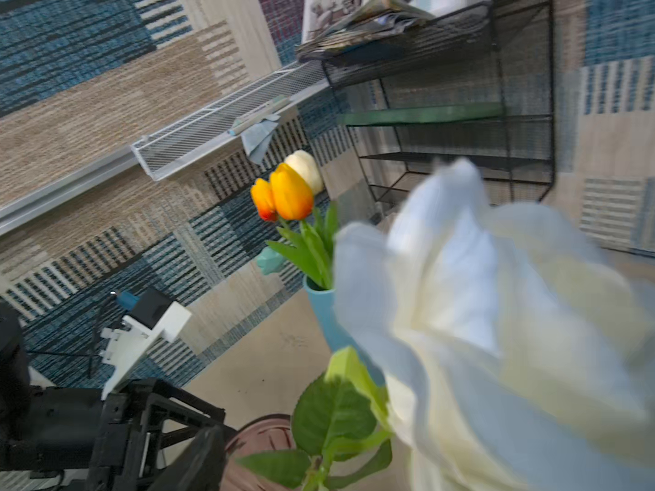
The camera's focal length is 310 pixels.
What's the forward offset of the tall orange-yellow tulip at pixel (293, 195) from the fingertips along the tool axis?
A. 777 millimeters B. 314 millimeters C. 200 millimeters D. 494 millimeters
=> C
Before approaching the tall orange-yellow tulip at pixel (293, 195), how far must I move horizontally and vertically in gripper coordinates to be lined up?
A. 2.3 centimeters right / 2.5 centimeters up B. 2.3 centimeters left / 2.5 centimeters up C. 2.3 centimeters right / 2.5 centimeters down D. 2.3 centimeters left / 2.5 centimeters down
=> B
